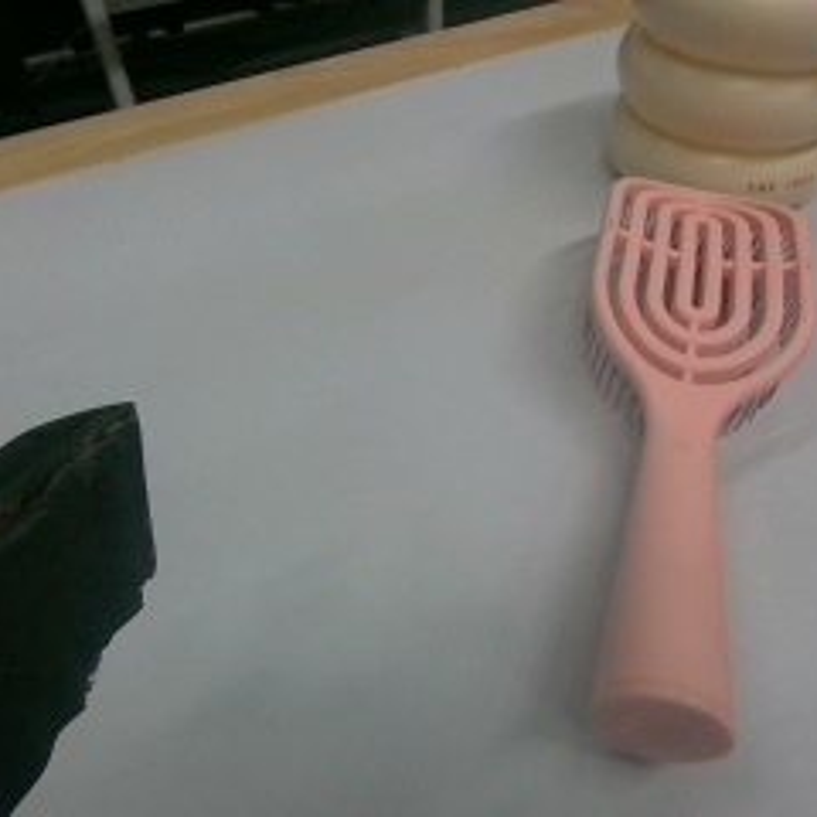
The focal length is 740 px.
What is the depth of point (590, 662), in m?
0.19
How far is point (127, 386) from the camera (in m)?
0.26
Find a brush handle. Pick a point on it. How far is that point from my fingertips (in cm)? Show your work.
Where the fingertips would meet: at (505, 458), depth ~ 11.4 cm
Brush handle: at (665, 679), depth ~ 15.3 cm
Forward = object depth - fingertip depth = 15.3 - 11.4 = 3.9 cm
Right of the fingertips ~ 3.7 cm
Down from the fingertips ~ 4.9 cm
Distance = sqrt(forward**2 + right**2 + down**2) = sqrt(3.9**2 + 3.7**2 + 4.9**2) = 7.3 cm
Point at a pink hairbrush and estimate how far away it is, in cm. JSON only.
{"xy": [699, 318], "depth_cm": 23.7}
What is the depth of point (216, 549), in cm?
21.7
